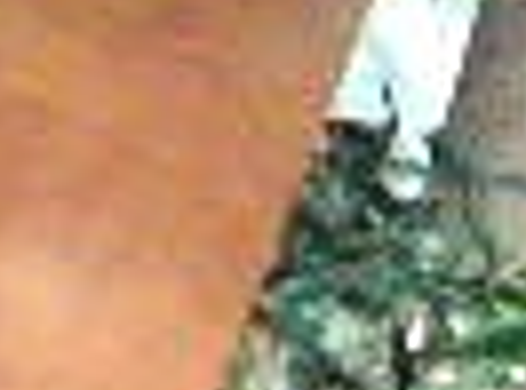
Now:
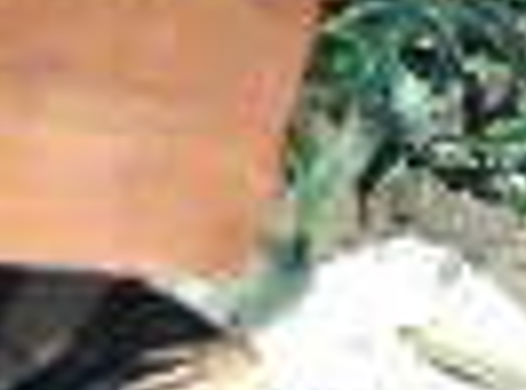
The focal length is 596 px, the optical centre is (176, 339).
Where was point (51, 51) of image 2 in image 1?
[6, 360]
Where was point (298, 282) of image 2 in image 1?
out of view
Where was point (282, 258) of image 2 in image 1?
out of view
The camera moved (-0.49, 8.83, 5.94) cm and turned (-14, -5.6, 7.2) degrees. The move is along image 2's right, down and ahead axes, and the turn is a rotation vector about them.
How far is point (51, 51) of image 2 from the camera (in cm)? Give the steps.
Match in image 1: (6, 360)
Lens distortion: too large to triangulate
Estimated depth ~ 29.1 cm
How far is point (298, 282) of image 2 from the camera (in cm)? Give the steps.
Match in image 1: out of view, so can't triangulate
Estimated depth ~ 73.0 cm
